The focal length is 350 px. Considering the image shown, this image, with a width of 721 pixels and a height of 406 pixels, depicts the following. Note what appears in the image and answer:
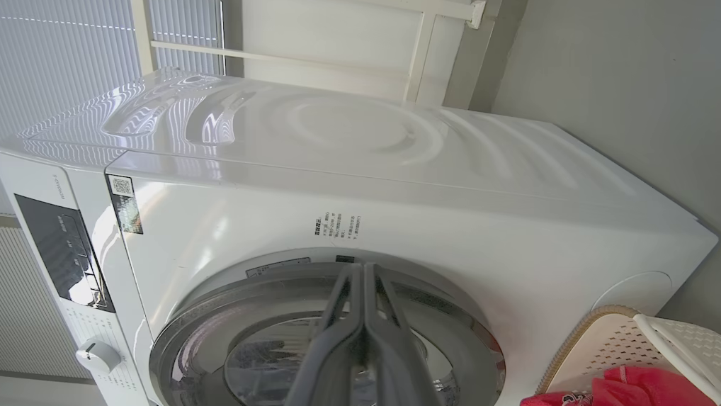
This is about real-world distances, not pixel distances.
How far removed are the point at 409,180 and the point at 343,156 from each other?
3.52 inches

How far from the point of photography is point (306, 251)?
381 millimetres

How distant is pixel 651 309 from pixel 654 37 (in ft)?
1.371

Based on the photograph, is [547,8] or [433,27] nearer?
[547,8]

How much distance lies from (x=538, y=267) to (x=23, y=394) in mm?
2385

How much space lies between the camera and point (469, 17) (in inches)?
41.71

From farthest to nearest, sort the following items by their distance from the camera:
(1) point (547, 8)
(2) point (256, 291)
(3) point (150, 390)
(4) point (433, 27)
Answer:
1. (4) point (433, 27)
2. (1) point (547, 8)
3. (3) point (150, 390)
4. (2) point (256, 291)

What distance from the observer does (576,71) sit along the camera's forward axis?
72.4 cm

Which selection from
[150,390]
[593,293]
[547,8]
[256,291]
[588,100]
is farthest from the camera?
[547,8]

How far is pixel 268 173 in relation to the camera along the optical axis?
1.216 ft

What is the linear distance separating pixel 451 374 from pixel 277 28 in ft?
3.616

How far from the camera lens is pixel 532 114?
0.865 m

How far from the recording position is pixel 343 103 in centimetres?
62.7

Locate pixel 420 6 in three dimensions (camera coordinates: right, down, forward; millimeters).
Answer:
(177, -587, 1054)

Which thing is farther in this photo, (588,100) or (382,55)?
(382,55)

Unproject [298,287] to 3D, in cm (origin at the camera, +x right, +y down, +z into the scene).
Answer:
(-6.5, 8.8, 35.5)

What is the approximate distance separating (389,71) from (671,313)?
99.3cm

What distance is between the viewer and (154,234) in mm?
369

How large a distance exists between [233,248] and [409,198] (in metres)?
0.199

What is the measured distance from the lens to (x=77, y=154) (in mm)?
353

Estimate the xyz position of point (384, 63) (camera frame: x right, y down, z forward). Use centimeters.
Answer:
(7.8, -46.5, 117.8)

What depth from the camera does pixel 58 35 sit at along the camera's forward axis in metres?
1.043
